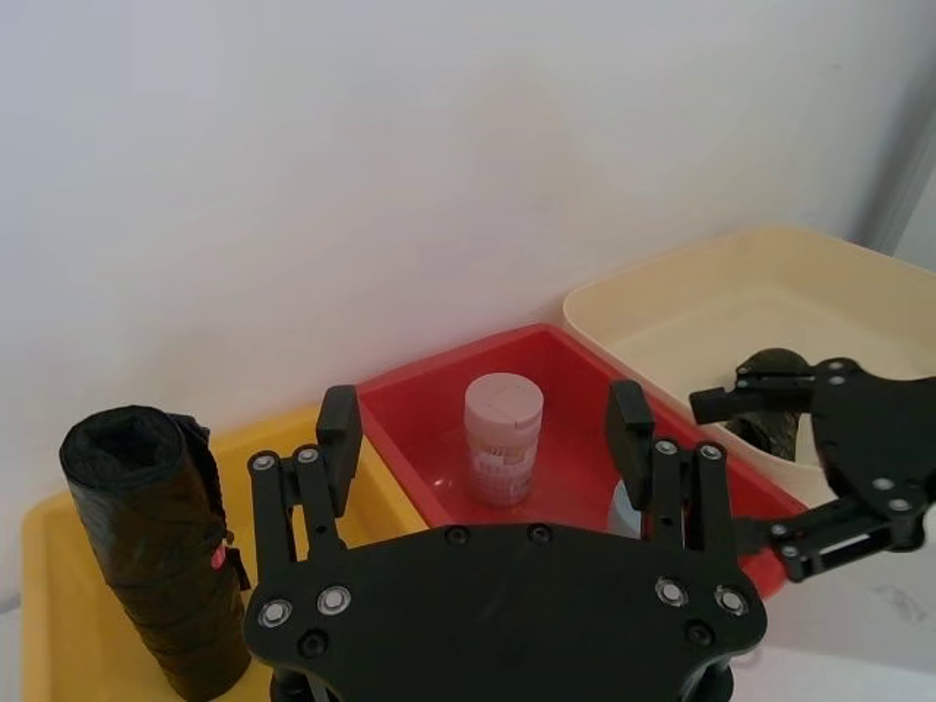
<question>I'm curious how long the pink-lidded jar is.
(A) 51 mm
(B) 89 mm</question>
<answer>B</answer>
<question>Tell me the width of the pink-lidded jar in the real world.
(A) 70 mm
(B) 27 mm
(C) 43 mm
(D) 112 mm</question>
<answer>C</answer>
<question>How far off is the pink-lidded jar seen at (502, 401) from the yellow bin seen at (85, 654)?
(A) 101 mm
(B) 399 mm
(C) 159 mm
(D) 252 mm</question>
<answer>D</answer>
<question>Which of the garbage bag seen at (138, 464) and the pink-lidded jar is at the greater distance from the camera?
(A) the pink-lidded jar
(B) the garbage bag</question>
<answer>A</answer>
